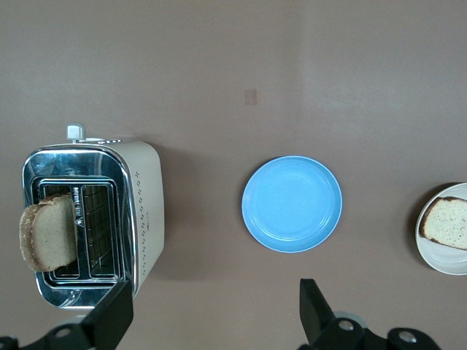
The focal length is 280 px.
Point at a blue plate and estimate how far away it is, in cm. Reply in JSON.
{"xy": [292, 196], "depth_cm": 57.4}
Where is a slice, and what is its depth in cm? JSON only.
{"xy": [47, 237], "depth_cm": 37.4}
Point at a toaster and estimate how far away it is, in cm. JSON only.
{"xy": [111, 176], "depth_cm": 38.6}
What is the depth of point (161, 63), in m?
0.533
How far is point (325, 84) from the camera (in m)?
0.541
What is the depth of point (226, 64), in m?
0.534
